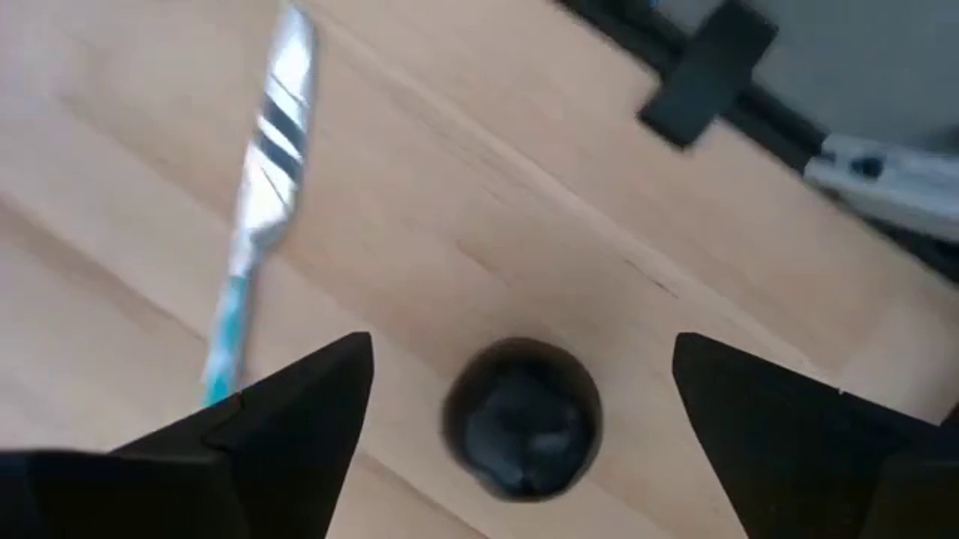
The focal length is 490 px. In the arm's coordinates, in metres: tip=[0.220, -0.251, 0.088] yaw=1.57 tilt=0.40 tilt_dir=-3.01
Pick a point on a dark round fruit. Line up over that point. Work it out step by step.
Dark round fruit: pixel (523, 416)
Spot straight below the gripper: (522, 331)
Error right in the image: about -0.001 m
Error up in the image: about -0.024 m
Image right, in the arm's axes = (cos(yaw), sin(yaw)) = (cos(1.57), sin(1.57)) = (0.001, 1.000)
Image up, in the arm's axes = (-sin(yaw), cos(yaw)) = (-1.000, 0.001)
Move = error right * image right + error up * image up = -0.001 * (0.001, 1.000) + (-0.024) * (-1.000, 0.001) = (0.024, -0.001) m
Goal = tip + move = (0.220, -0.251) + (0.024, -0.001) = (0.244, -0.252) m
Length of the move = sqrt(0.024^2 + (-0.001)^2) = 0.024 m
Lined up before moving (within 0.02 m)? 0.024 >= 0.02, so no
